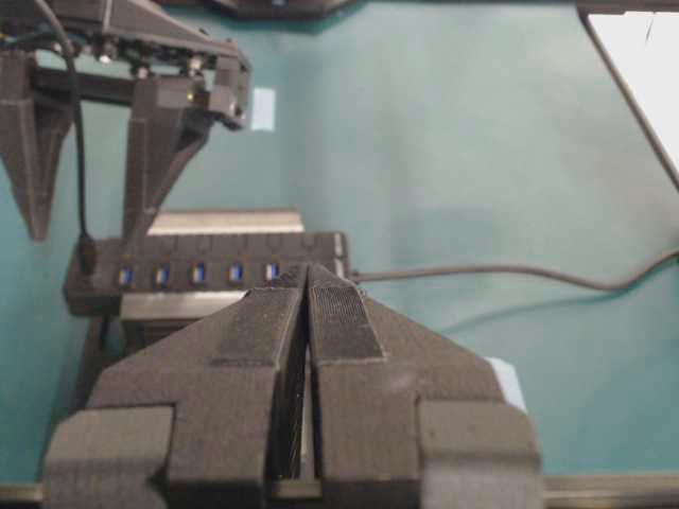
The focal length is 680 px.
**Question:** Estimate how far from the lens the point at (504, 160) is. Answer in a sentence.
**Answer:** Relative to the camera, the point at (504, 160) sits at a depth of 52.5 centimeters.

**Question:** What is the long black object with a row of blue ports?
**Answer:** A USB hub

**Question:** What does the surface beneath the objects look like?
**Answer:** It is a largely plain, flat surface of a teal or blue-green colour.

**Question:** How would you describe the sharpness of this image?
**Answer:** The image is somewhat soft and slightly blurry overall.

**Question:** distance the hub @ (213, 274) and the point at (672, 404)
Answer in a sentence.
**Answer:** Taking depth into account, the hub @ (213, 274) and the point at (672, 404) are 27.4 centimeters apart.

